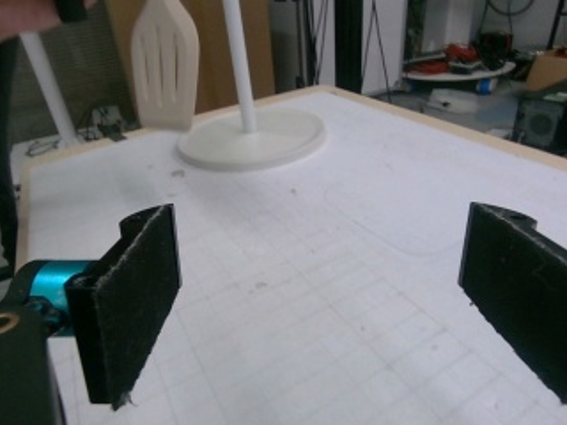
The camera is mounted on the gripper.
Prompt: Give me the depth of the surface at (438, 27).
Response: 9.2 ft.

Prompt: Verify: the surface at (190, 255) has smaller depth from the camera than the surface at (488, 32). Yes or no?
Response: Yes.

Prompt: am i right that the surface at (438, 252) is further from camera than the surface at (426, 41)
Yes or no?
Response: No.

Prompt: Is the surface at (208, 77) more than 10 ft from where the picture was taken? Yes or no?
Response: No.

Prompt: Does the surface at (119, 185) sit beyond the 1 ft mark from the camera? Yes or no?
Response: Yes.

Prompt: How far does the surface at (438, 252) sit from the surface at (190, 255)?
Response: 0.7 ft.

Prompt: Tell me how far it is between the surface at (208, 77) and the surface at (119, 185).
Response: 4.8 ft.

